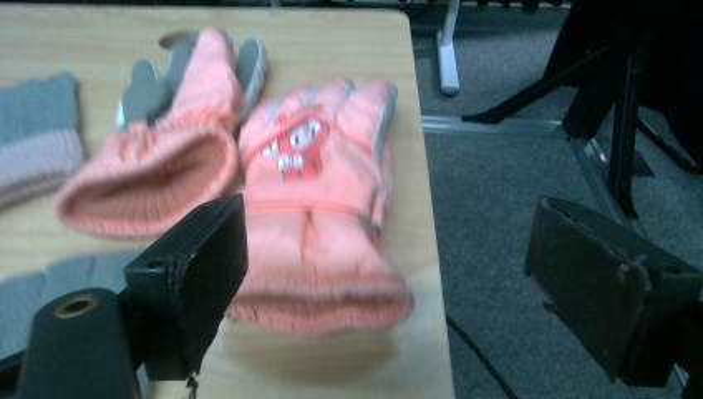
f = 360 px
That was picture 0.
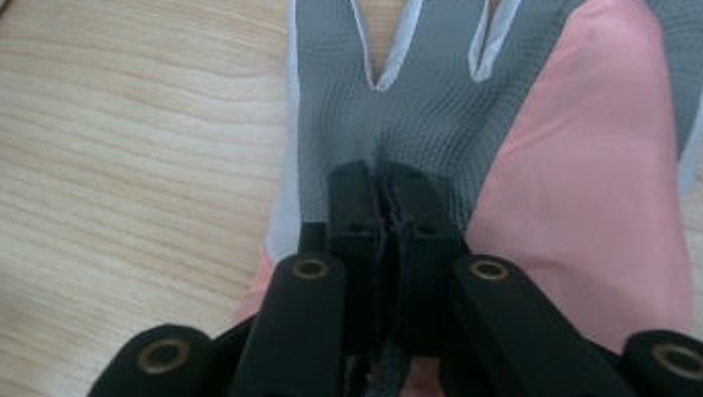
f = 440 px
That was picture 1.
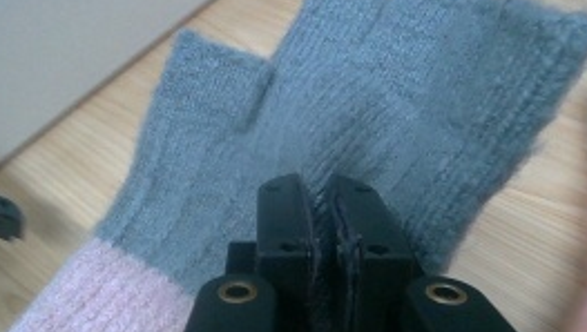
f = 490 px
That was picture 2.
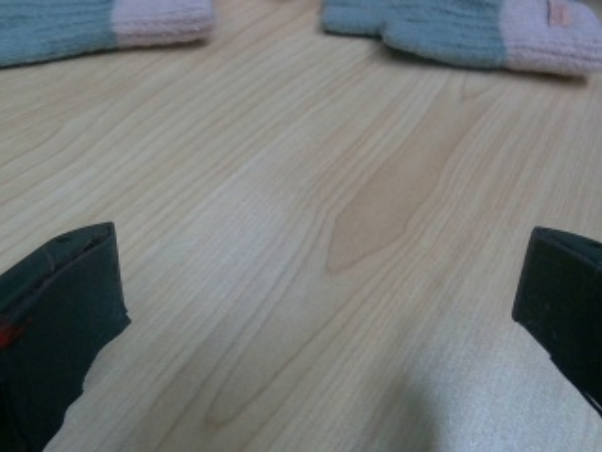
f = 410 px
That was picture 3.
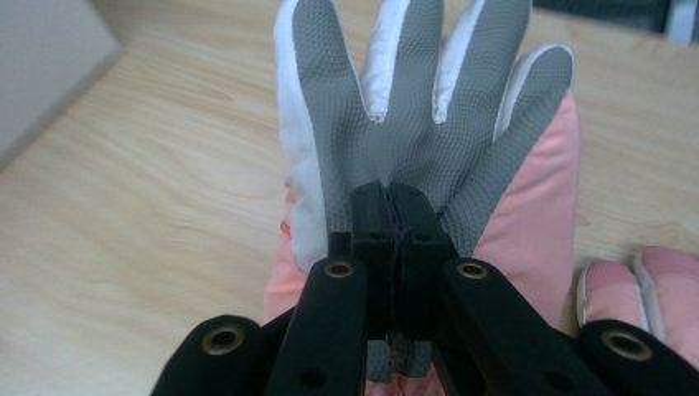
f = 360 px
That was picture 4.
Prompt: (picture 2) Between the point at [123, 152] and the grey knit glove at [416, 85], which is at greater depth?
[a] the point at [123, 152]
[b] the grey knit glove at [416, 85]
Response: [a] the point at [123, 152]

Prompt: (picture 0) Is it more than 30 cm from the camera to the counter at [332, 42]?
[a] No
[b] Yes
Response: [b] Yes

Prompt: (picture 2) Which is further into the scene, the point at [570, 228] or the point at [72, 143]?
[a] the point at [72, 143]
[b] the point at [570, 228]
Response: [a] the point at [72, 143]

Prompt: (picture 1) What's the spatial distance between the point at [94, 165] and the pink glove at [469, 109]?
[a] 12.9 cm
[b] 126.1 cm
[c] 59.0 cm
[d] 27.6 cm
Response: [a] 12.9 cm

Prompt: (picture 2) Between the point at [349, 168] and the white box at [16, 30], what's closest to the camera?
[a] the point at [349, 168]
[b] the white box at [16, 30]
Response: [a] the point at [349, 168]

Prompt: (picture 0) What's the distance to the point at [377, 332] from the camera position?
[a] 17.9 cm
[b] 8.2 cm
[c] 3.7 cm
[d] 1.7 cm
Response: [a] 17.9 cm

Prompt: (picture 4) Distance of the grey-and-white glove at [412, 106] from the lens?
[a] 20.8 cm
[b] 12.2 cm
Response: [b] 12.2 cm

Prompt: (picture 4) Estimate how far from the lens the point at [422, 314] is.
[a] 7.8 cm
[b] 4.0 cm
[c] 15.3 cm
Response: [a] 7.8 cm

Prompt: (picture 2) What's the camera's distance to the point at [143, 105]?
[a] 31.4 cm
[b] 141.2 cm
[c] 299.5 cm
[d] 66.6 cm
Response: [a] 31.4 cm

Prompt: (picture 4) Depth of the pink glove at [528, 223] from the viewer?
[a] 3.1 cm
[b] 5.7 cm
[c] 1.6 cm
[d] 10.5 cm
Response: [d] 10.5 cm

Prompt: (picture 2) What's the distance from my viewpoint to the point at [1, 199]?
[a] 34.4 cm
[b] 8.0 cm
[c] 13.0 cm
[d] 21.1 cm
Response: [d] 21.1 cm

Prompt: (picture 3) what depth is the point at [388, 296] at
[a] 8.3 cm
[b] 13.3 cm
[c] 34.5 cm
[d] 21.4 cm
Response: [b] 13.3 cm

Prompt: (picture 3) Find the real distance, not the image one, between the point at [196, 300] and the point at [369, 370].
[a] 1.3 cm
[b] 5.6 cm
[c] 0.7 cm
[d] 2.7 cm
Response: [b] 5.6 cm

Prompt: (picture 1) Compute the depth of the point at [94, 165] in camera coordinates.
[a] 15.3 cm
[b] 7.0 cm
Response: [a] 15.3 cm

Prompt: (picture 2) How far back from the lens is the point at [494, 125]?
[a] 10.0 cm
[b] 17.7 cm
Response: [a] 10.0 cm

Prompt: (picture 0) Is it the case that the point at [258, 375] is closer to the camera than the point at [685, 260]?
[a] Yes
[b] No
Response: [a] Yes

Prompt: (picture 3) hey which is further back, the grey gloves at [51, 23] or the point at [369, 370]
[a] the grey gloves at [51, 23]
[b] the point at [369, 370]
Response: [a] the grey gloves at [51, 23]

